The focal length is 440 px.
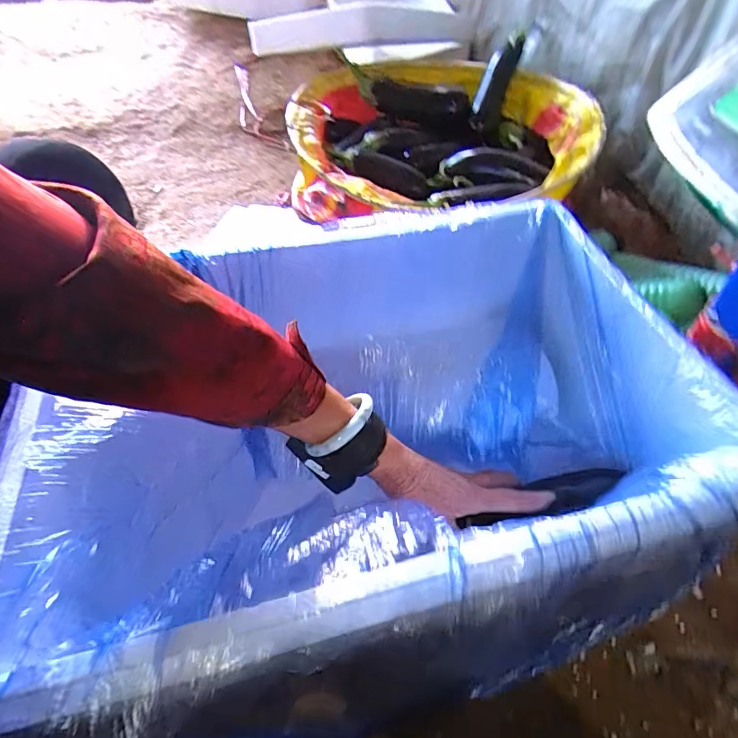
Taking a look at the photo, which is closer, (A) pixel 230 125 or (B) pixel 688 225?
(B) pixel 688 225

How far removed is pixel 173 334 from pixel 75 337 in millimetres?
46

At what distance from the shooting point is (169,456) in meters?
0.311

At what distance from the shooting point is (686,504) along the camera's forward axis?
10.51 inches

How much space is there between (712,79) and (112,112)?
4.649ft

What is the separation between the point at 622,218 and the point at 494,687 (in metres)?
0.987

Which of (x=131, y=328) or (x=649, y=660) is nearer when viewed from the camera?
(x=131, y=328)

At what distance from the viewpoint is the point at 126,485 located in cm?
28.1

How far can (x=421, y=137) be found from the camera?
994mm

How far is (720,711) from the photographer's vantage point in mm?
464

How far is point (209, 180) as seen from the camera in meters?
1.074

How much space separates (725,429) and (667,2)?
82.8cm

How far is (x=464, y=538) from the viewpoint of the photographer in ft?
0.825

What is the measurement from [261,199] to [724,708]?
113.2cm

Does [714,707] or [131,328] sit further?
[714,707]

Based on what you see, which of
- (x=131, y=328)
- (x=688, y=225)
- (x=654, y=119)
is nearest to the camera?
(x=131, y=328)

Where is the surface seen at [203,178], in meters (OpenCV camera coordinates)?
(-0.409, -0.472, 1.079)

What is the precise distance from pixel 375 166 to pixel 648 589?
2.788 feet

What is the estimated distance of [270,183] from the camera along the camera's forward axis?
1.065 meters

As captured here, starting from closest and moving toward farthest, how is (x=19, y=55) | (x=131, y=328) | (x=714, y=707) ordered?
(x=131, y=328), (x=714, y=707), (x=19, y=55)

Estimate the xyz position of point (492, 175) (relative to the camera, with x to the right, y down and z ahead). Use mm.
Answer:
(238, -374, 841)

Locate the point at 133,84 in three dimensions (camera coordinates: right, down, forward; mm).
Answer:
(-695, -842, 1292)

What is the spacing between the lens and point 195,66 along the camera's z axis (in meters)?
1.264
